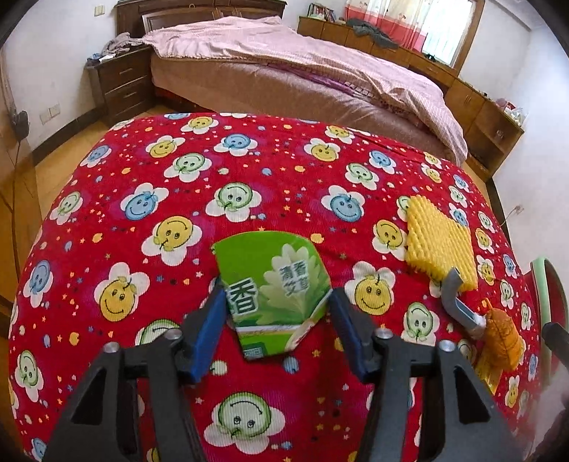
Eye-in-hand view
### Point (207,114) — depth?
Estimated at 0.234 meters.

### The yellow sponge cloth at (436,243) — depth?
Estimated at 0.149 meters.

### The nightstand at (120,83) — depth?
Estimated at 0.927 meters.

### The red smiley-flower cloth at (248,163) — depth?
Estimated at 0.189 meters.

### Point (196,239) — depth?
Estimated at 0.138 meters.

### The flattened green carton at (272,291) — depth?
Estimated at 0.107 meters.

